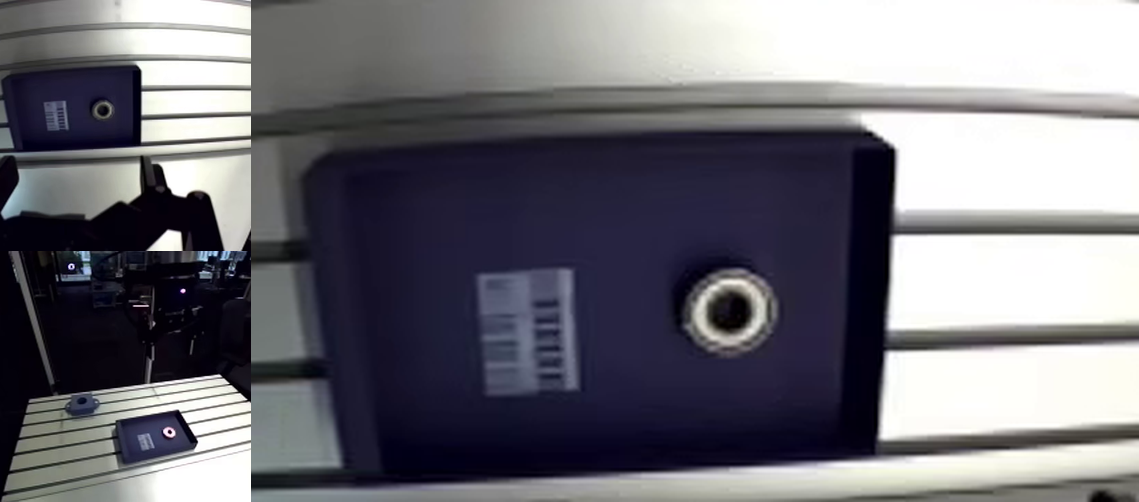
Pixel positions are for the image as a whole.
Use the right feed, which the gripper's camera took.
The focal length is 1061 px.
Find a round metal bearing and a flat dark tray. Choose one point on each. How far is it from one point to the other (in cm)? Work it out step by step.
Round metal bearing: pixel (727, 310), depth ≈ 40.4 cm
Flat dark tray: pixel (425, 398), depth ≈ 41.2 cm
Difference in the image plane ≈ 12.3 cm
Depth difference = 41.2 − 40.4 = 0.8 cm
Distance = √(difference in the image plane² + depth difference²) = √(12.3² + 0.8²) = 12.3 cm
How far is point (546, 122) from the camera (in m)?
0.38
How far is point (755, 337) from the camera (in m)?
0.40
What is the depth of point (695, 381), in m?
0.42
